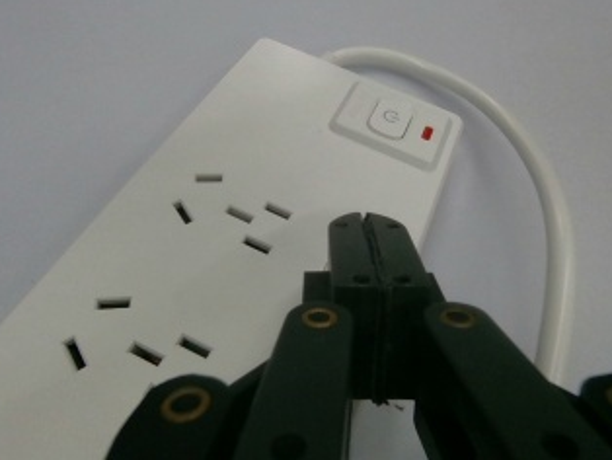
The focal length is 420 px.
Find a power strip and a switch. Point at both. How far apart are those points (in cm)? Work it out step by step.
Power strip: at (303, 147), depth: about 13.8 cm
Switch: at (390, 119), depth: about 14.7 cm
Gap in the image plane: about 3.2 cm
Depth gap = 14.7 - 13.8 = 0.9 cm
Total distance = sqrt(gap in the image plane^2 + depth gap^2) = sqrt(3.2^2 + 0.9^2) = 3.3 cm
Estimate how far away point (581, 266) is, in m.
0.158
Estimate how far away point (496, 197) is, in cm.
17.0
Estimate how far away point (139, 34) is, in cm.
19.4
